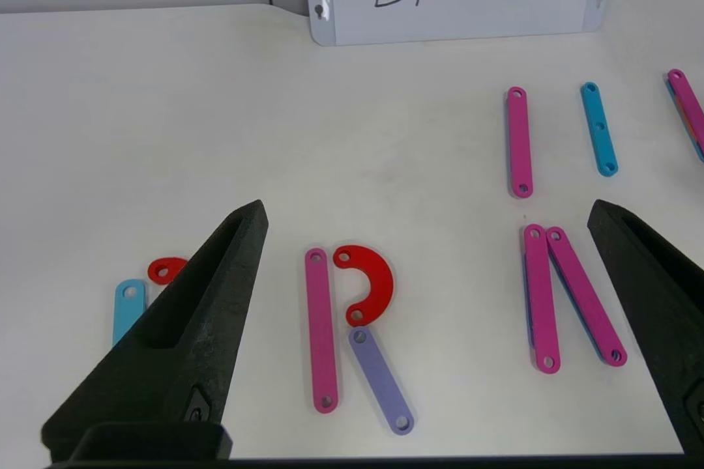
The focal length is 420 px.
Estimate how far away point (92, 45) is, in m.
0.417
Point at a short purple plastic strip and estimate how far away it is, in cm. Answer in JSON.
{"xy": [366, 350], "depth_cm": 32.8}
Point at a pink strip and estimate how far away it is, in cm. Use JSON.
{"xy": [322, 355], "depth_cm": 32.1}
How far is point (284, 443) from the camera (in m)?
0.301
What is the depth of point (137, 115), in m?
0.392
